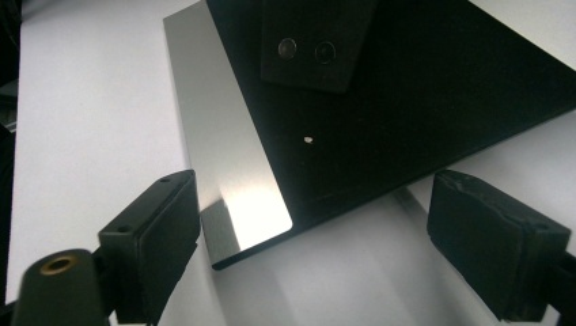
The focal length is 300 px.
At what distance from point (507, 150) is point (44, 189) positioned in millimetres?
194

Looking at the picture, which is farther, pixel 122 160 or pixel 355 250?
pixel 122 160

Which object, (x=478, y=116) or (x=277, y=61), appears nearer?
(x=478, y=116)

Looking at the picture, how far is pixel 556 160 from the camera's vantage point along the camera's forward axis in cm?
11.1

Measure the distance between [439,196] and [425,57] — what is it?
0.222 ft

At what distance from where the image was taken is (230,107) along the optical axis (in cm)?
12.4

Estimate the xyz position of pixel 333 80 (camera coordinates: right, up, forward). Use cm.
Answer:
(1.8, 3.2, 11.7)

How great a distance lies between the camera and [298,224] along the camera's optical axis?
0.288 ft

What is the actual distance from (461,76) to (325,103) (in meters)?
0.05

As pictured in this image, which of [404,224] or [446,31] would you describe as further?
[446,31]

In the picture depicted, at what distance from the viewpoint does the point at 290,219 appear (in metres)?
0.09

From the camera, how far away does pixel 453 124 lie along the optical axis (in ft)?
0.32

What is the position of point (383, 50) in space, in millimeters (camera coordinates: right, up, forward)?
(42, 49, 129)

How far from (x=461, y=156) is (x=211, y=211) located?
81mm

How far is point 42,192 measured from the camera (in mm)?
132

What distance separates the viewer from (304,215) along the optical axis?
8.9 centimetres

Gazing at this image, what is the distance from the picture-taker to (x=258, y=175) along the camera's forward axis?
99mm

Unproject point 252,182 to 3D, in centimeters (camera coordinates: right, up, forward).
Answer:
(-1.2, -0.7, 9.8)

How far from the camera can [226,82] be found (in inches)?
5.38

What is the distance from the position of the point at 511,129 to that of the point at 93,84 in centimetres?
19.6
